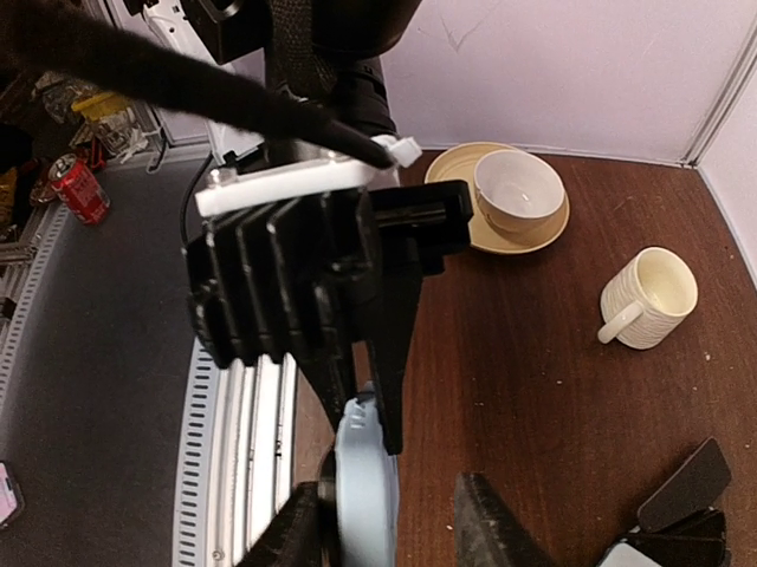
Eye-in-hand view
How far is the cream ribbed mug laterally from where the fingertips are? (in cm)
Right 27.5 cm.
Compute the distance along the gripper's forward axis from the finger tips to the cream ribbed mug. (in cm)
26.1 cm.
